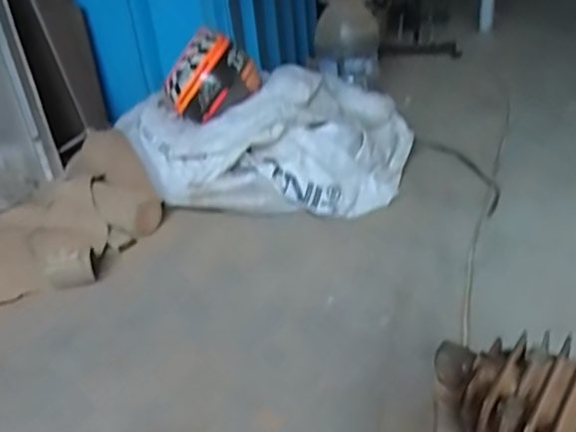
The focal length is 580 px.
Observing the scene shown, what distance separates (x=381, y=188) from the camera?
1.63 m

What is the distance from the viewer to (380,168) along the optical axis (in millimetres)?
1699

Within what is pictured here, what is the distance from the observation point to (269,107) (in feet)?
5.10

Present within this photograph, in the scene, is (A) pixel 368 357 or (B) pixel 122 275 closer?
(A) pixel 368 357

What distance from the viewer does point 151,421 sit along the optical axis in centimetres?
104.5

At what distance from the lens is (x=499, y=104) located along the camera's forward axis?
2.20m

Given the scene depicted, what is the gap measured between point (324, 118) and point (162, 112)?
0.46 m

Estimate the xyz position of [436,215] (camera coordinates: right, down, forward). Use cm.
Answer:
(39.6, -0.1, 152.9)

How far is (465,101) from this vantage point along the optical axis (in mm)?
2299

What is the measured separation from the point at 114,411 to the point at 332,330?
444 millimetres

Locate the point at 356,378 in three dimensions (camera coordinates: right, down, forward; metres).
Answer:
(0.132, 0.314, 1.111)

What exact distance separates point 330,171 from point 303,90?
245 mm

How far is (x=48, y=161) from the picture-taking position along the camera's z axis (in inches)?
76.91

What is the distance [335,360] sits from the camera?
112.8cm

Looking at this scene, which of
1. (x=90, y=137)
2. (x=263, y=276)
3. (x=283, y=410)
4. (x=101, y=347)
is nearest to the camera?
(x=283, y=410)

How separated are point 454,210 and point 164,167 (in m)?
0.81

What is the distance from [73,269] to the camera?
141.4cm

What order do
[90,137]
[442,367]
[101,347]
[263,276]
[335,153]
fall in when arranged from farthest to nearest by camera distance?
[90,137] → [335,153] → [263,276] → [101,347] → [442,367]

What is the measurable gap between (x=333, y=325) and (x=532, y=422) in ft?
2.85

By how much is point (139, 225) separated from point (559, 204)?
116.8 centimetres

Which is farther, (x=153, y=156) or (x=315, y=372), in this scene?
(x=153, y=156)

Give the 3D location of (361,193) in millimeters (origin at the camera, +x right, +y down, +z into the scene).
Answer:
(202, -62, 1588)
